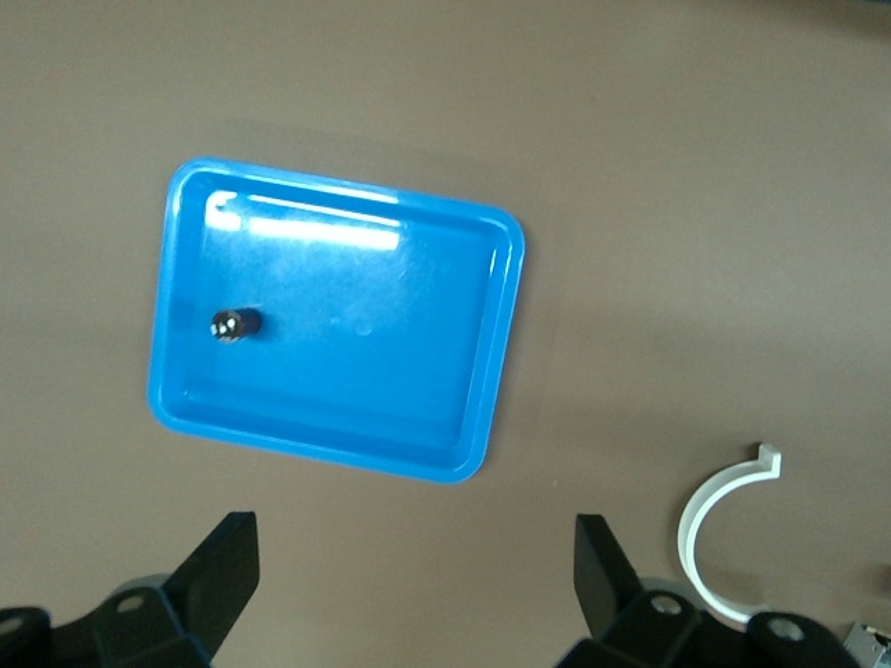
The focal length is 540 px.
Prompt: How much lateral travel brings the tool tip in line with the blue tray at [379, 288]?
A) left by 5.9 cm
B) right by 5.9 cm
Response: A) left by 5.9 cm

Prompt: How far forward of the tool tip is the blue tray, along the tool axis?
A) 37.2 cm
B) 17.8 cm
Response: A) 37.2 cm

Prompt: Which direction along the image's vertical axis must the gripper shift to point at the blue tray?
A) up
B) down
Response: A) up

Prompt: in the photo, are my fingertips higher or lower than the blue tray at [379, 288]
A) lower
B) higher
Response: A) lower

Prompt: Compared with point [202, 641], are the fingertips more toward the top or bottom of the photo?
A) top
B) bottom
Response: A) top

